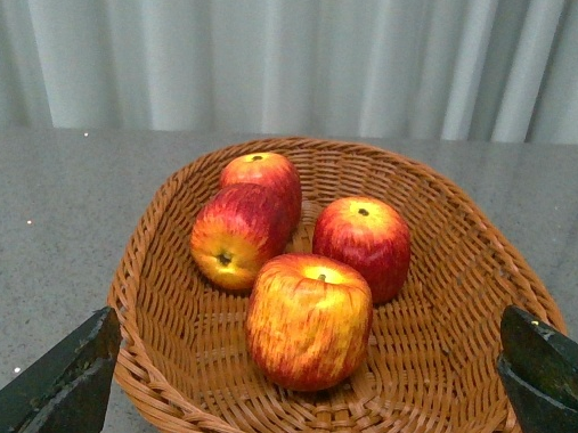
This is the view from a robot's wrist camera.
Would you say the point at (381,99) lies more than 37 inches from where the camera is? no
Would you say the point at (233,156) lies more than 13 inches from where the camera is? yes
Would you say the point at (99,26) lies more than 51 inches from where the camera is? no
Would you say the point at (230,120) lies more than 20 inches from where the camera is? yes
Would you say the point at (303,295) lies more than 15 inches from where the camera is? no
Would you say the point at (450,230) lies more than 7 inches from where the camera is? yes
